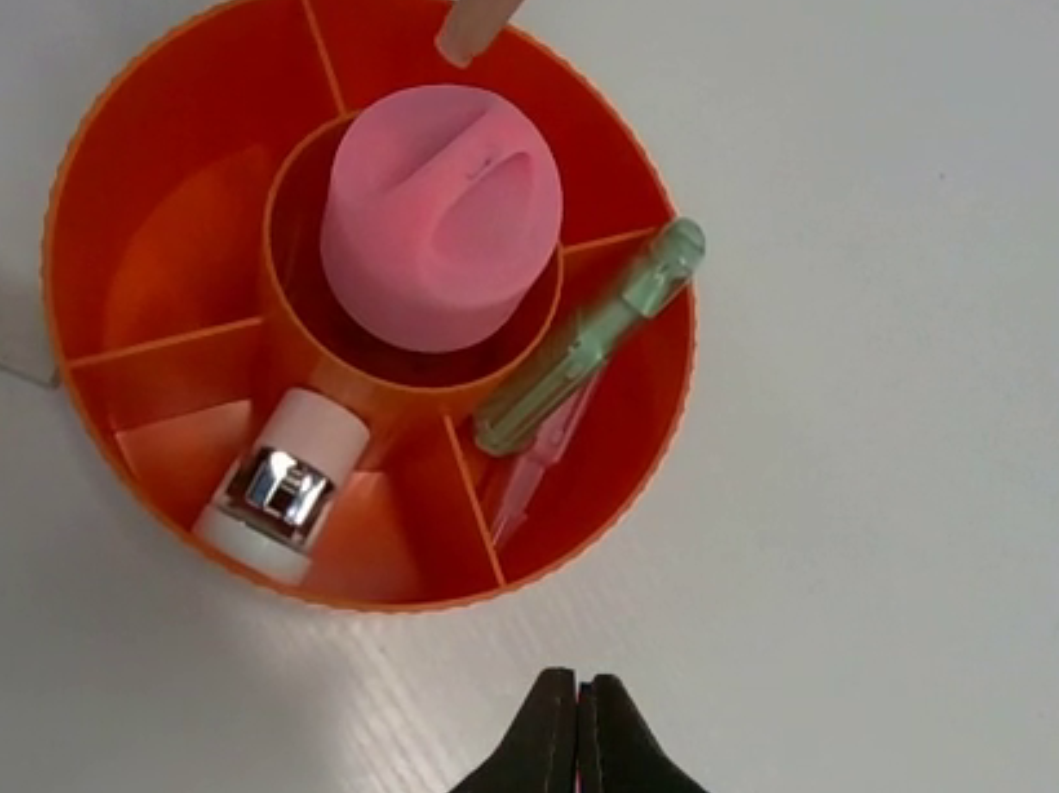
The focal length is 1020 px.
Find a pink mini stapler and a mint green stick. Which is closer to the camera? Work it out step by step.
Pink mini stapler: at (280, 486), depth ≈ 22.9 cm
Mint green stick: at (592, 339), depth ≈ 25.6 cm
Comparison: 22.9 < 25.6
Closer to the camera: pink mini stapler
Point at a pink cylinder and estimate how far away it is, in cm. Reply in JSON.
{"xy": [440, 200], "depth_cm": 17.6}
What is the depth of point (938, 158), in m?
0.411
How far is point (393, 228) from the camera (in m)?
0.179
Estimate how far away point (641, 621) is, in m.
0.346
